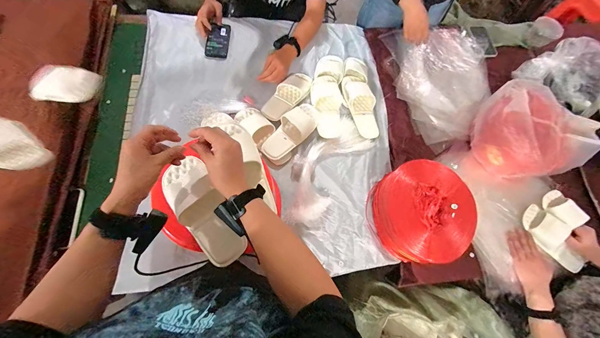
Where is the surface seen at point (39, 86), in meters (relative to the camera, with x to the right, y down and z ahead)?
(-0.656, -0.208, 0.636)

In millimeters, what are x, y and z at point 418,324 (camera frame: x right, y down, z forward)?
(418, 545, 887)

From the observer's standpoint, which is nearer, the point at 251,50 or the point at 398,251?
the point at 398,251

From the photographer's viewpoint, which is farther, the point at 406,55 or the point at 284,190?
the point at 406,55

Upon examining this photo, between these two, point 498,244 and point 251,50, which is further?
point 251,50

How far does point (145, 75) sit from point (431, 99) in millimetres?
996

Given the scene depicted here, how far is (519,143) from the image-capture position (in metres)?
0.77

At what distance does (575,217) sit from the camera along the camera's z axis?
2.608 feet

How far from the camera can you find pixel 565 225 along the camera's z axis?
2.581 feet

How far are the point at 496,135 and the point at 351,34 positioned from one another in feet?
2.19

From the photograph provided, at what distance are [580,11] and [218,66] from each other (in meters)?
2.26

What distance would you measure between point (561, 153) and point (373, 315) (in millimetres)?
774

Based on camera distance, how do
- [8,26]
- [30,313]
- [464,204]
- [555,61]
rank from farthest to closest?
[555,61] > [8,26] > [464,204] > [30,313]

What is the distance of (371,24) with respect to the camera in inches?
41.90

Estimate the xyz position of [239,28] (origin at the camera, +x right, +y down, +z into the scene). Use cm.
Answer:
(-23.0, -53.1, 95.7)

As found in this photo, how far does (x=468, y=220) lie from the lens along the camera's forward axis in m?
0.69

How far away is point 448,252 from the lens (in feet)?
2.20

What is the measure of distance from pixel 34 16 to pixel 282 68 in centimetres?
77.8

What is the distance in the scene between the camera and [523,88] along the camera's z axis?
30.95 inches

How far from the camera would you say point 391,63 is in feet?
3.20

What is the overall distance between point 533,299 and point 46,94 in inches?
56.95

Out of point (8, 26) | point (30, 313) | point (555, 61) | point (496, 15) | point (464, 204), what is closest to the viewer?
point (30, 313)

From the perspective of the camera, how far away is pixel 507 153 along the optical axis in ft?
2.63
